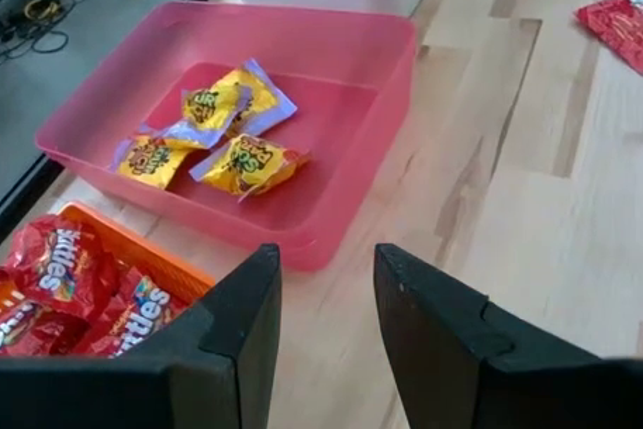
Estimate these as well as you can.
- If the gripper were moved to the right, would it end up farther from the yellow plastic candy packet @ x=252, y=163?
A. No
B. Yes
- B.
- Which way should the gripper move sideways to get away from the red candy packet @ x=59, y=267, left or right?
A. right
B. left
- A.
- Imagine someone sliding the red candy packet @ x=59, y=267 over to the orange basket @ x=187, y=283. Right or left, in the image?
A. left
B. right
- B.
